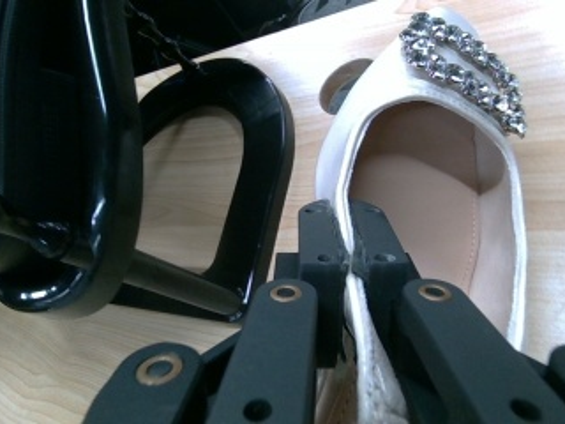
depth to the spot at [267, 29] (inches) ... 64.8
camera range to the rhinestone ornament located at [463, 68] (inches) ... 5.0
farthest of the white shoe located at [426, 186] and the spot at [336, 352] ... white shoe located at [426, 186]
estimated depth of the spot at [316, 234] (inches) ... 3.7
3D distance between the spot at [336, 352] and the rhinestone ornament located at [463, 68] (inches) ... 4.1
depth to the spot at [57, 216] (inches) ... 6.4
